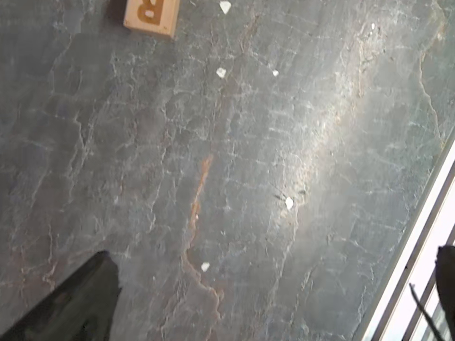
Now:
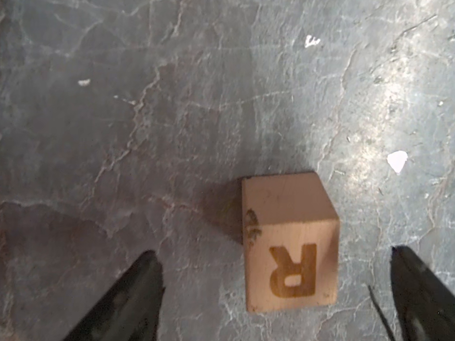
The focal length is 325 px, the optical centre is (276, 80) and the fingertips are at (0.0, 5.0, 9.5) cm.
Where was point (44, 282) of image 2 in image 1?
[11, 16]
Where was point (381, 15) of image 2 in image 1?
out of view
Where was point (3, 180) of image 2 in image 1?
out of view
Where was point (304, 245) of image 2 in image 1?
out of view
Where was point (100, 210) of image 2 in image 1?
out of view
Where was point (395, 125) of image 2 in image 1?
out of view
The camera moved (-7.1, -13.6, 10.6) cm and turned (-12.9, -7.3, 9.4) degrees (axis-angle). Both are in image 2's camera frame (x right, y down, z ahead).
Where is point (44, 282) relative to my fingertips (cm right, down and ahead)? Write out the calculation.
Match in image 1: (11, 16)
Lens distortion: small
With the camera's turn undone = (11, 16) rotated by (12.9, 7.3, -9.4) degrees = (50, -14)
Parallax in y = -14 - 282 = -296 px
Pixels from centre = -14 - 80 = -94 px
Depth = (focal length * move down - pixels from centre * move ahead) / parallax = (325 * (-13.6) - (-94) * 10.6) / (-296) = (-4420 - (-996.4)) / (-296) = -3423.6 / (-296) = 11.6 cm
Right of the camera: about -8.3 cm
Down from the camera: about 6.8 cm
Offset = (right, down, depth) - fingertips = (-8.3, 6.8, 11.6) - (0.0, 5.0, 9.5) = (-8.3, 1.8, 2.1) cm
Between the fingers? no
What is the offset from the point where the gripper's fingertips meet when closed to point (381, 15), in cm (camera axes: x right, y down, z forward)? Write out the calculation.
Match in image 1: out of view, so can't triangulate
Depth by eye: about 12.0 cm
Right of the camera = (x - centre x) * depth / focal length = (381 - 276) * 12.0 / 325 = 3.9 cm
Down from the camera = (y - centre y) * depth / focal length = (15 - 80) * 12.0 / 325 = -2.4 cm
Offset = (right, down, depth) - fingertips = (3.9, -2.4, 12.0) - (0.0, 5.0, 9.5) = (3.9, -7.4, 2.5) cm
Between the fingers? no
